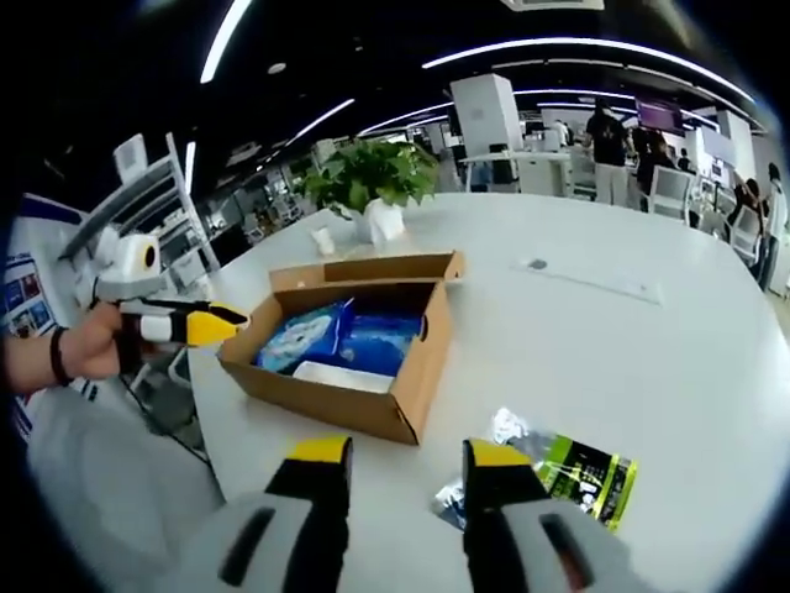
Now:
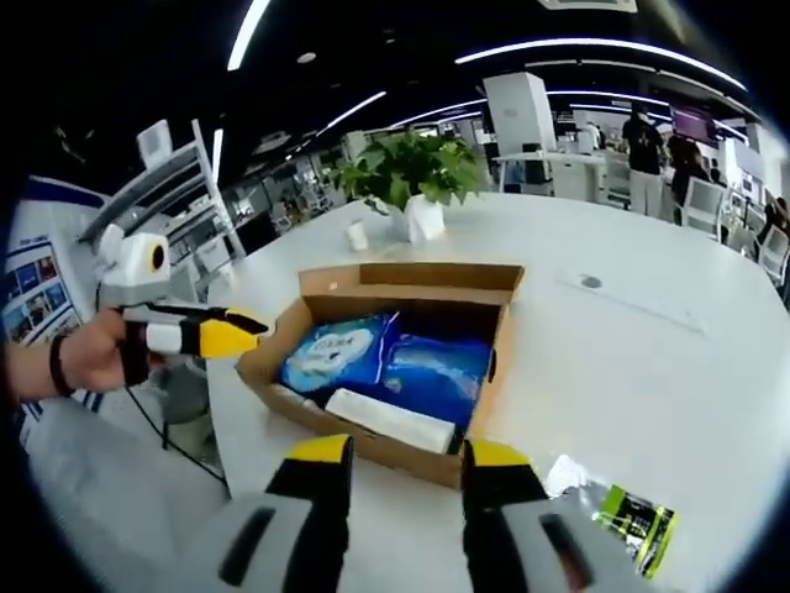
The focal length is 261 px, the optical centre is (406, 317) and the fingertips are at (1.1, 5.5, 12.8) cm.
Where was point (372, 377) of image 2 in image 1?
[330, 349]
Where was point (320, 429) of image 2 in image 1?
[289, 399]
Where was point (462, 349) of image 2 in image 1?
[405, 322]
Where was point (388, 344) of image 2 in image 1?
[344, 323]
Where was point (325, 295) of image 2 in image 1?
[293, 290]
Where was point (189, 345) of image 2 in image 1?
[178, 334]
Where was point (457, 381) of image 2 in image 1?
[399, 346]
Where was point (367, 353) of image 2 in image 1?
[326, 333]
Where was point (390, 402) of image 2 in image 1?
[344, 366]
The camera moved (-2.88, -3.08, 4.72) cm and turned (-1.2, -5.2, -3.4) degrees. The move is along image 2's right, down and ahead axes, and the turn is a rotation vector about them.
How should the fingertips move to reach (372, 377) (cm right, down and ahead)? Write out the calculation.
In image 1: (330, 349)
Lens distortion: small
With the camera's turn undone = (330, 349) rotated by (1.2, 5.2, 3.4) degrees = (354, 339)
Shift in y = 339 - 377 = -38 px
Pixels from centre = 339 - 317 = 22 px
Depth = (focal length · move down - pixels from centre · move ahead) / shift = (261 · (-3.08) - 22 · 4.72) / (-38) = (-803.88 - 103.84) / (-38) = -907.72 / (-38) = 23.9 cm
Right of the camera = (x - centre x) · depth / focal length = (372 - 406) · 23.9 / 261 = -3.1 cm
Down from the camera = (y - centre y) · depth / focal length = (377 - 317) · 23.9 / 261 = 5.5 cm
From the fingertips = (right, down, depth) - fingertips = (-3.1, 5.5, 23.9) - (1.1, 5.5, 12.8) = (-4.2, 0.0, 11.1) cm
Between the fingers? no
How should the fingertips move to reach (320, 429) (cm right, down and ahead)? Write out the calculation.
In image 1: (289, 399)
Lens distortion: large, but it has little effect on this depth
With the camera's turn undone = (289, 399) rotated by (1.2, 5.2, 3.4) degrees = (313, 384)
Shift in y = 384 - 429 = -45 px
Pixels from centre = 384 - 317 = 67 px
Depth = (focal length · move down - pixels from centre · move ahead) / shift = (261 · (-3.08) - 67 · 4.72) / (-45) = (-803.88 - 316.24) / (-45) = -1120.12 / (-45) = 24.9 cm
Right of the camera ≈ -9.2 cm
Down from the camera ≈ 11.9 cm
From the fingertips = (right, down, depth) - fingertips = (-9.2, 11.9, 24.9) - (1.1, 5.5, 12.8) = (-10.3, 6.4, 12.1) cm
Between the fingers? no
